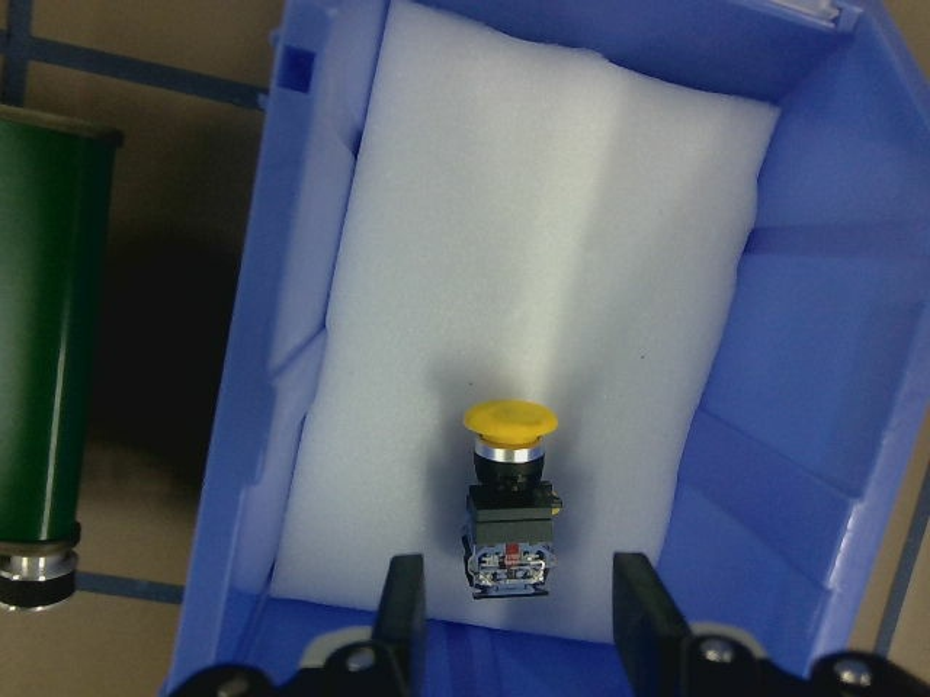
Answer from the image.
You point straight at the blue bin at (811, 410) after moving one hundred ten millimetres right and twenty-seven millimetres up.
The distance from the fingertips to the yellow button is one hundred seventeen millimetres.
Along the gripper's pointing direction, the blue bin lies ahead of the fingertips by eighty-four millimetres.
